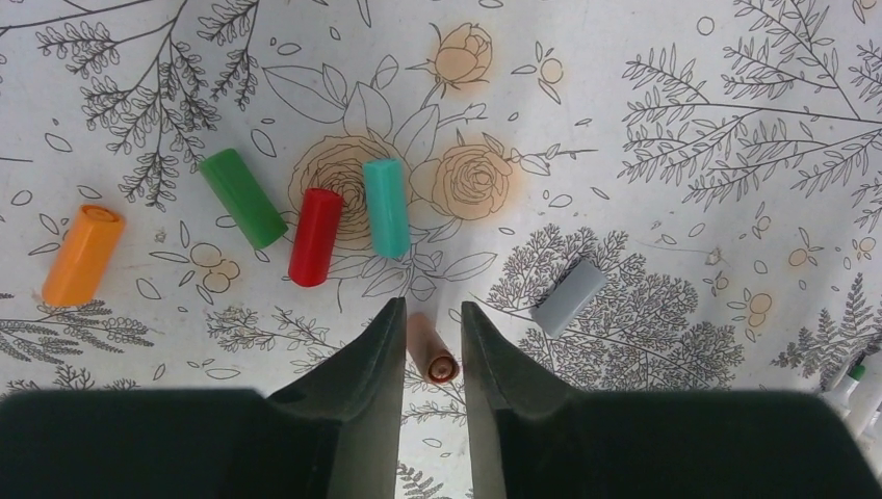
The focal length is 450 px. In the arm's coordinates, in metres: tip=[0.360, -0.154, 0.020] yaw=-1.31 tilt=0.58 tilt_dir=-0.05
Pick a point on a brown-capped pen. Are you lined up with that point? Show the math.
Brown-capped pen: pixel (436, 363)
Where the gripper would land: (429, 293)
Offset right in the picture ≈ -0.001 m
Offset up in the picture ≈ -0.019 m
Picture right, in the arm's axes = (cos(yaw), sin(yaw)) = (cos(-1.31), sin(-1.31)) = (0.258, -0.966)
Picture up, in the arm's axes = (-sin(yaw), cos(yaw)) = (0.966, 0.258)
Move = offset right × picture right + offset up × picture up = -0.001 × (0.258, -0.966) + (-0.019) × (0.966, 0.258) = (-0.019, -0.004) m
Goal = tip + move = (0.360, -0.154) + (-0.019, -0.004) = (0.341, -0.158) m
Length of the move = √((-0.019)² + (-0.004)²) = 0.019 m
Lined up (within 0.02 m)? 0.019 < 0.02, so yes
